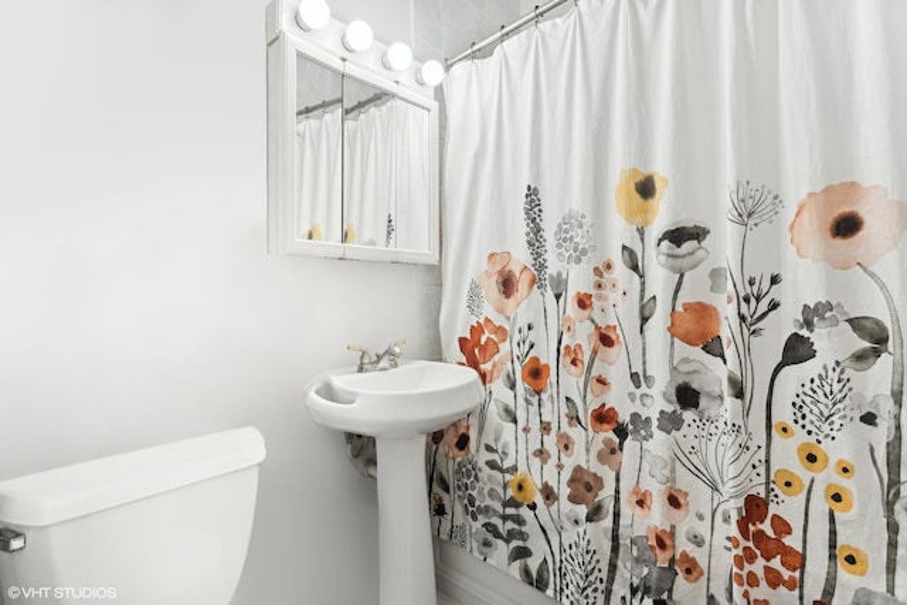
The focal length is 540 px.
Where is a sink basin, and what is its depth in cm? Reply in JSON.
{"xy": [394, 398], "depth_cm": 143.0}
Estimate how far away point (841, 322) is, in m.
1.243
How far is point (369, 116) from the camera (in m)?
1.838
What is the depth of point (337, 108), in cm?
175.0
